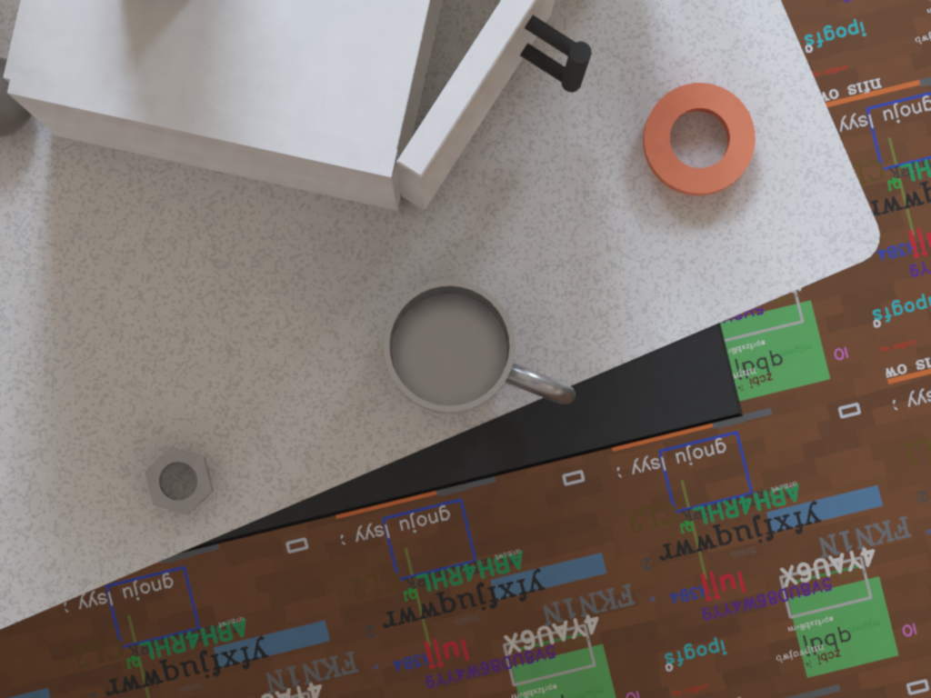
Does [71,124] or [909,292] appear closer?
[71,124]

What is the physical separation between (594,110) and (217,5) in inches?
11.74

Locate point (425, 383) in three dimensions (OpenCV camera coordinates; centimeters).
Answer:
(-2.2, 1.9, 208.8)

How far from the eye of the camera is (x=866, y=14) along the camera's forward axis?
2.796 metres

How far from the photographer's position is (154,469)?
2.072 meters

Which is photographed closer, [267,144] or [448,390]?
[267,144]

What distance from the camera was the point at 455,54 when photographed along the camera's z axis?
6.882 ft

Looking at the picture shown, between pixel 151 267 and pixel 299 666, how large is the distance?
738mm

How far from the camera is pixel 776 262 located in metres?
2.095

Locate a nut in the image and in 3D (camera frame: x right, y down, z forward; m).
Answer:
(156, 479), at (-0.163, 0.069, 2.072)

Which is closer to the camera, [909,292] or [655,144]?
[655,144]

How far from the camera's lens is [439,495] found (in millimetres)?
2783

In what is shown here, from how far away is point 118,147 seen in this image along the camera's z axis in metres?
2.081

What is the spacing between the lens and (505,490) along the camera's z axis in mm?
2783

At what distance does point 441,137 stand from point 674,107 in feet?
0.809

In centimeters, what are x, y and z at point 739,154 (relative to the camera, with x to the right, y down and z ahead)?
(14.6, -10.3, 207.7)

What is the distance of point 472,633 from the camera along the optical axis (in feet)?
9.119

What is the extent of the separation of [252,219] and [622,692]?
0.786 meters
